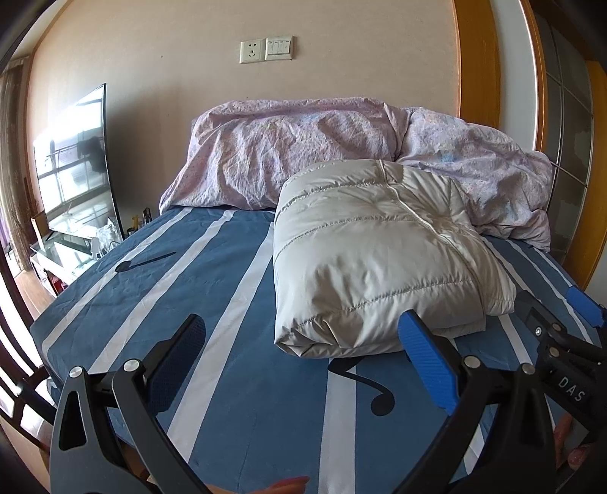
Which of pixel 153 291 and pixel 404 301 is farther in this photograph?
pixel 153 291

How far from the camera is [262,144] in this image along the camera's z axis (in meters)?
0.52

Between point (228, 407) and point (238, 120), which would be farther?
point (238, 120)

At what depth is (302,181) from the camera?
0.34 m

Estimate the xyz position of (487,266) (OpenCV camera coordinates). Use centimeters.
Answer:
(20.3, 2.1, 19.8)

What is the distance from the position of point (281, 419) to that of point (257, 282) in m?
0.20

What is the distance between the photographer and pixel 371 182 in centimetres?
31.2

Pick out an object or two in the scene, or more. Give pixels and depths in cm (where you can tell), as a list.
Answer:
- television (76, 160)
- crumpled lilac duvet (303, 151): 50.6 cm
- blue striped bed sheet (189, 296): 29.1 cm

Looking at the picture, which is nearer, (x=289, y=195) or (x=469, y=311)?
(x=469, y=311)

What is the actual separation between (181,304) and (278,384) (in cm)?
16.9

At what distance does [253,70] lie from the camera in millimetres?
566

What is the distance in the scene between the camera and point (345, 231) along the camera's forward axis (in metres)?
0.22

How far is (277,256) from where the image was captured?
9.95 inches

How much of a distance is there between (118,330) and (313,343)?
249 millimetres

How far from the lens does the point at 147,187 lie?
839mm

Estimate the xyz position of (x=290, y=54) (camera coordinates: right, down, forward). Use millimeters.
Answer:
(-37, -575, 523)

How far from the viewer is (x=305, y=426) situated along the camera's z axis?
0.16m

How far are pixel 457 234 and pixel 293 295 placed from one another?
7.59 inches
